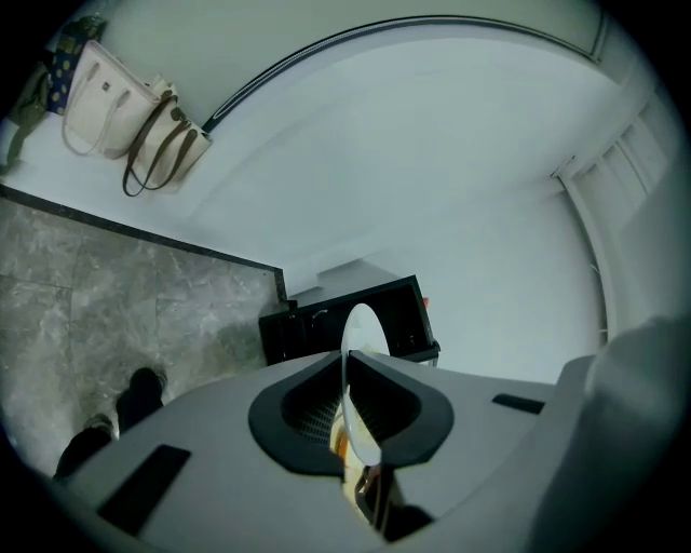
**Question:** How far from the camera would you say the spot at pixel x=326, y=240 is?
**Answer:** 104 cm

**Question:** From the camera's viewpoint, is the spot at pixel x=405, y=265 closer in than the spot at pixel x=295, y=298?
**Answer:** yep

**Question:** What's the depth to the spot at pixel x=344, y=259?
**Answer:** 117 cm

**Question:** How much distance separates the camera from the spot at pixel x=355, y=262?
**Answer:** 119 cm

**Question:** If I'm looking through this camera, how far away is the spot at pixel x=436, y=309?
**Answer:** 99 cm

